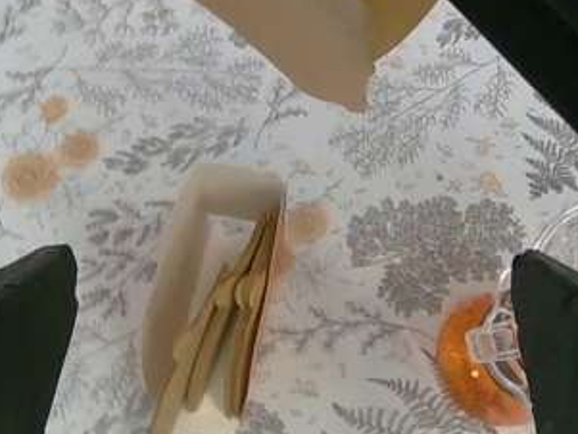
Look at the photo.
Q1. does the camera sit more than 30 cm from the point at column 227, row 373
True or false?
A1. true

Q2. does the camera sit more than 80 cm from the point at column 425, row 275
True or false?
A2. false

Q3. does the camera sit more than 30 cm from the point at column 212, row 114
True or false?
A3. true

